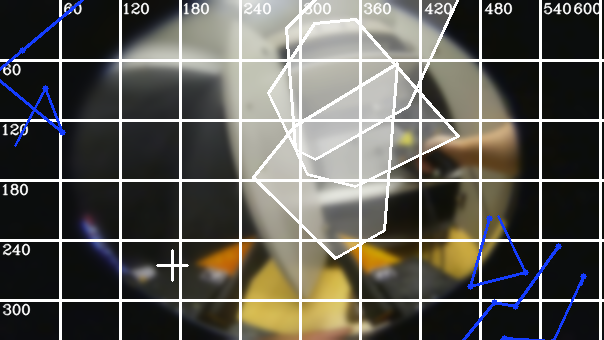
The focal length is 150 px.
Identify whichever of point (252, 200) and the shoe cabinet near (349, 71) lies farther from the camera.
shoe cabinet near (349, 71)
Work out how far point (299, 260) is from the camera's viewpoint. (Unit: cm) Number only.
25.1
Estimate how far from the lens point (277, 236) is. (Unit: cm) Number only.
20.4
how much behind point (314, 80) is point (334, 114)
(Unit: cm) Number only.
16.7
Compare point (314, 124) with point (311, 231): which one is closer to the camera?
point (311, 231)
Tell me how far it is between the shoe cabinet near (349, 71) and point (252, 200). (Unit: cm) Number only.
52.9
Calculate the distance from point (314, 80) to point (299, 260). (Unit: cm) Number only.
60.0
